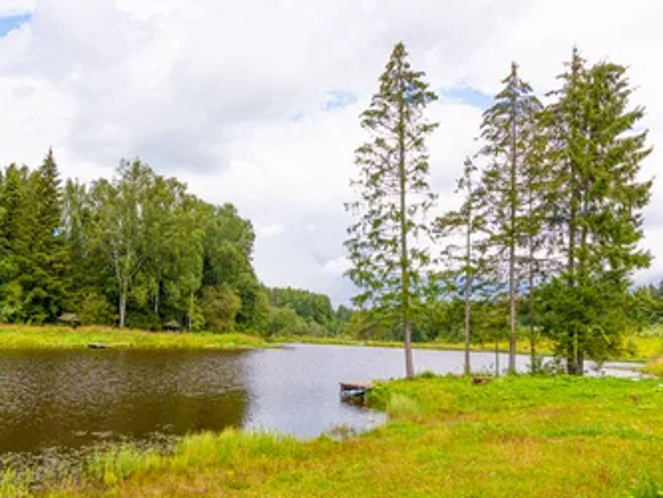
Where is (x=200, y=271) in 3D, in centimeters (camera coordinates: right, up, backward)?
(-2057, -374, -7358)

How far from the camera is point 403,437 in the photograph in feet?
50.6

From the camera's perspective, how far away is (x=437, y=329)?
31114 mm

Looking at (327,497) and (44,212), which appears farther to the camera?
(44,212)

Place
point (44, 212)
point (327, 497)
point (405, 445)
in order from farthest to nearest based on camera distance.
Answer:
point (44, 212) > point (405, 445) > point (327, 497)

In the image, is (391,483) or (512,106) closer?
(391,483)

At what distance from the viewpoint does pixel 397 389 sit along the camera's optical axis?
2513 centimetres

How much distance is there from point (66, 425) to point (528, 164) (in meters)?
25.7

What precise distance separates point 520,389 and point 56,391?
2204 cm

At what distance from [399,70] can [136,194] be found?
44.2 meters

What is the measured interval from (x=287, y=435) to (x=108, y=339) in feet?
143

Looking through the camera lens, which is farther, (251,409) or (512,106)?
(512,106)

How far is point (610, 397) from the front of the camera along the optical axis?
20.9 m

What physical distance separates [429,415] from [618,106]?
18661 mm

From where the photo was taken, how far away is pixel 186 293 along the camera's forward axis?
7020 centimetres

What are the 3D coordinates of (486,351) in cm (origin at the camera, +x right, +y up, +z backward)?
(2141, -1504, -7315)

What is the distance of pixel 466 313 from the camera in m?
29.9

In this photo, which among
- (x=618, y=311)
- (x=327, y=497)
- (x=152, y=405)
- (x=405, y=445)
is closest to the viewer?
(x=327, y=497)

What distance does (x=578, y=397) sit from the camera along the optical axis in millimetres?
21341

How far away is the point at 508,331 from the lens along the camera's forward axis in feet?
96.4

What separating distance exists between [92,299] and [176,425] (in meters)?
50.0

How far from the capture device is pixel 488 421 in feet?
57.6

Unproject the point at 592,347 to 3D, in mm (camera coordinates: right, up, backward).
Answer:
(13095, -5275, -27342)
